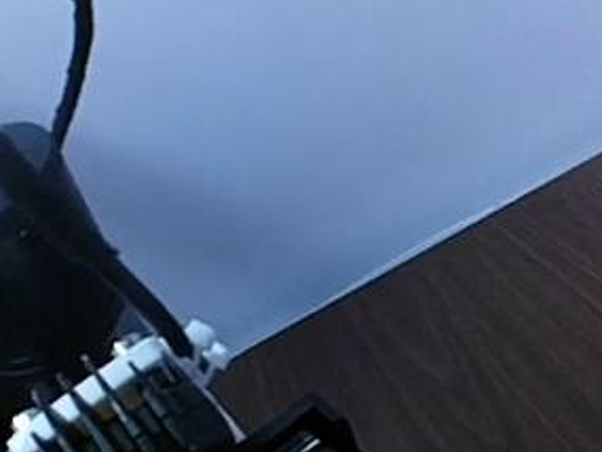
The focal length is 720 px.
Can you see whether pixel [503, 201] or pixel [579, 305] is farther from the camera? Pixel [503, 201].
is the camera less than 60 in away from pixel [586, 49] Yes.
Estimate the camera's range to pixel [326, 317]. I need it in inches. 26.7 in.
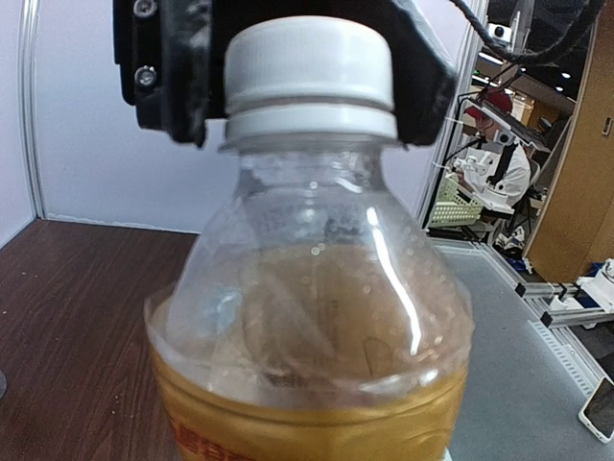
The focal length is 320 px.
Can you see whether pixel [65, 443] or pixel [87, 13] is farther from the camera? Pixel [87, 13].
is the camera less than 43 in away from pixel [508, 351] Yes.
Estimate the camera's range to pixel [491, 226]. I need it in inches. 45.4 in.
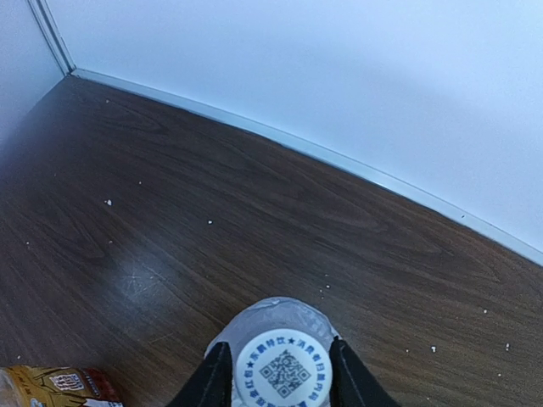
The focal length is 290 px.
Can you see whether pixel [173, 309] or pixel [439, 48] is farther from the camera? Pixel [173, 309].
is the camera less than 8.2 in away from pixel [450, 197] No.
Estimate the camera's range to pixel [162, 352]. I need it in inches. 9.5 in.
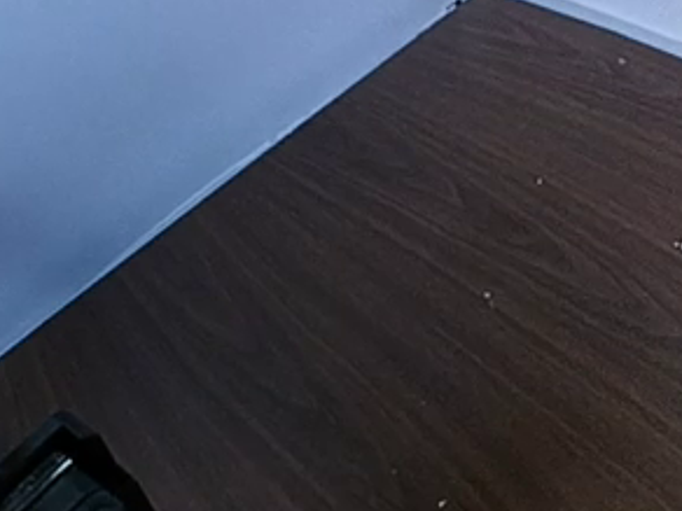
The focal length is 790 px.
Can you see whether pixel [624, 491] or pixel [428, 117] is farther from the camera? Pixel [428, 117].
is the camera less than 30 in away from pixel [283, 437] Yes.
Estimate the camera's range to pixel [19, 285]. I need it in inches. 26.5 in.
